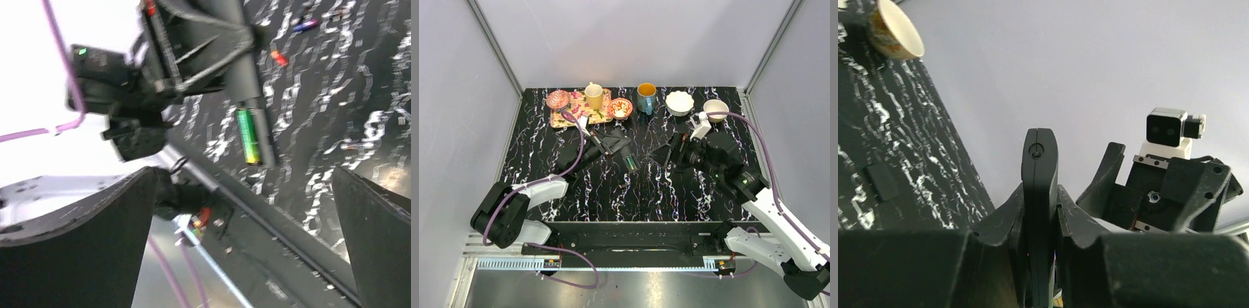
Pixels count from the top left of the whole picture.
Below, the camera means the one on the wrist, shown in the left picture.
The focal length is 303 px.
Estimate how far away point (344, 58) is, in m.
0.468
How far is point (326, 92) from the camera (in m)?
0.478
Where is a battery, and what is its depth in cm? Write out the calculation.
Position in the image: (247, 135)
Edges: (243, 107), (254, 165)
Apparent span = √((254 - 243)² + (165 - 107)²) = 59 px
Physical span ≈ 4.6 cm
Distance from the camera = focal length · physical span / apparent span = 303 · 4.6 / 59 = 23.6 cm
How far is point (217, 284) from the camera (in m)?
0.558
